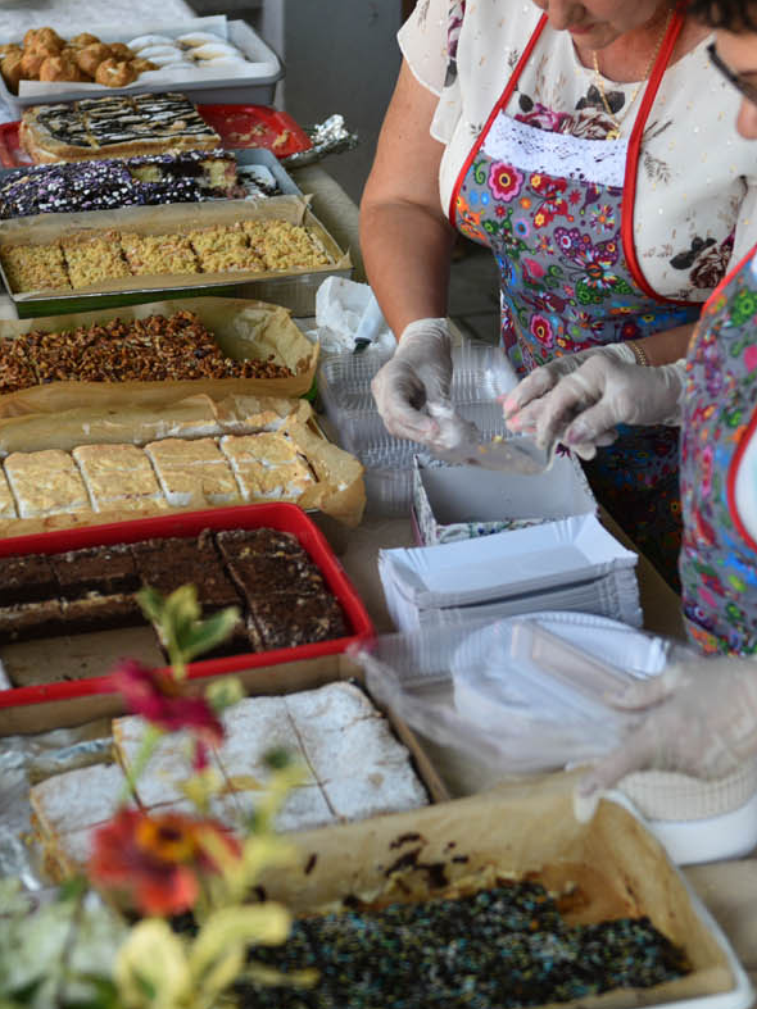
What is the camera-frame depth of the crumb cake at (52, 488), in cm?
230.1
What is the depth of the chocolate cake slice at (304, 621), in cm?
199.8
